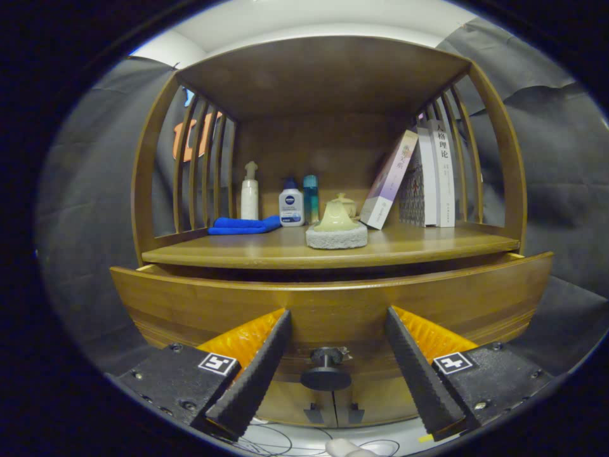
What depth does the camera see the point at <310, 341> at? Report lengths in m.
0.149
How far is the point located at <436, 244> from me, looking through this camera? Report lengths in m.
0.198
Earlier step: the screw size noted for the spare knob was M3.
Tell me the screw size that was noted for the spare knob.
The screw size noted for the spare knob was M3.
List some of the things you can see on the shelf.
bottles, blue cloth, books
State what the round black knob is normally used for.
pulling the drawer open
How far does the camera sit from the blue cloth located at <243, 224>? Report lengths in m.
0.417
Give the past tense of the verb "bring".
brought
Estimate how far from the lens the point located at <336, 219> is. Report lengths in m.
0.226
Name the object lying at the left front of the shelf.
a blue cloth
